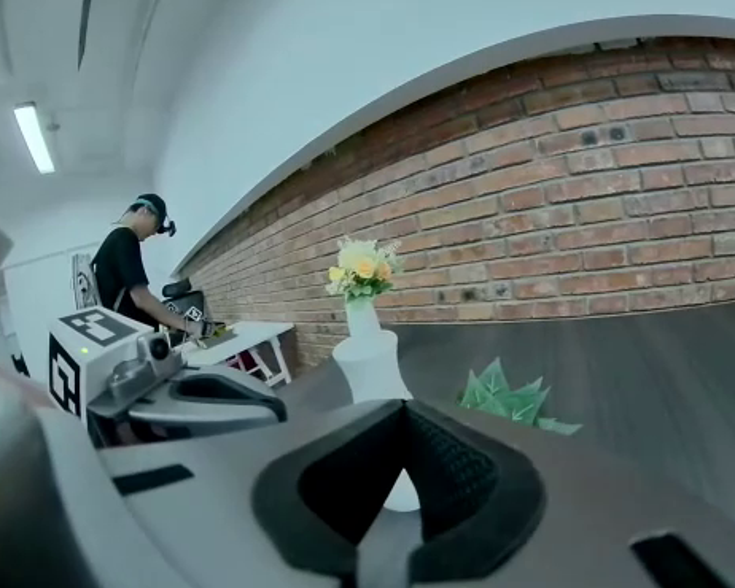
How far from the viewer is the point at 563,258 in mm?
474

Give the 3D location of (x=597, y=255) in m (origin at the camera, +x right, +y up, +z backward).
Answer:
(0.552, 0.092, -0.418)

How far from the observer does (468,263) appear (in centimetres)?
64.3

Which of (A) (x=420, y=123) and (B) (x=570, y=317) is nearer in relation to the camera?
(B) (x=570, y=317)

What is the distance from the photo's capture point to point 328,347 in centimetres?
119.7

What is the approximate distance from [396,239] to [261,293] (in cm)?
106.5

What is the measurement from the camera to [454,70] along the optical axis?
16.42 inches

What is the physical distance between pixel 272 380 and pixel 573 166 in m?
1.50

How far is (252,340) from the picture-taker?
1175mm

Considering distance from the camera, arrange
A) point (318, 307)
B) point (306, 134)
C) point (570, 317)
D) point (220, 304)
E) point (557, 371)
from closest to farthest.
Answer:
point (557, 371), point (570, 317), point (306, 134), point (318, 307), point (220, 304)

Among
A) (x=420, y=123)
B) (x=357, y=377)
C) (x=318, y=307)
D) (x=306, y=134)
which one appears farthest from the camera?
(x=318, y=307)

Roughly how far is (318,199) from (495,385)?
93.2 cm

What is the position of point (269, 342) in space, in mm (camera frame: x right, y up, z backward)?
(-520, -256, -1246)

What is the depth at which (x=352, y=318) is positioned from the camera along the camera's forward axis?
54.7 centimetres

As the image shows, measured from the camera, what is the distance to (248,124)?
0.92 m

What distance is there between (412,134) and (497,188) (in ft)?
1.01

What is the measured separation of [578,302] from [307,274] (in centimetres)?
105.5

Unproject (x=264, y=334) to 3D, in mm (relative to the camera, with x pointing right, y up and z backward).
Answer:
(-540, -212, -1235)

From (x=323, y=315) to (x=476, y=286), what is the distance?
729 mm

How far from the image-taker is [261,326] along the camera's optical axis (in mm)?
1469

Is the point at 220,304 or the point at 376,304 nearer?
the point at 376,304

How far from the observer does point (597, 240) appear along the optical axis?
16.13 inches

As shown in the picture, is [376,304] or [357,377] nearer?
[357,377]
